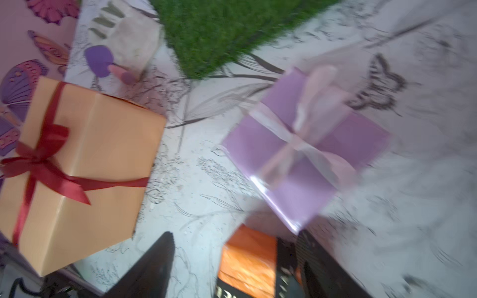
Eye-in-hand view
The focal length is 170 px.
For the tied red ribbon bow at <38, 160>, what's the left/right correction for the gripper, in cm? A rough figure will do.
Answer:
Left 27 cm
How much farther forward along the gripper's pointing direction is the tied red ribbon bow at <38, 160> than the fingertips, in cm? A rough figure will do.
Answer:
13 cm
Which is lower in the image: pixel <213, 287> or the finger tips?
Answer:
Pixel <213, 287>
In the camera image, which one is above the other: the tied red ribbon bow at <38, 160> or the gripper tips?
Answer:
The tied red ribbon bow at <38, 160>
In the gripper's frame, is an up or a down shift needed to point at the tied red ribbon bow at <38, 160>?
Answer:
Down
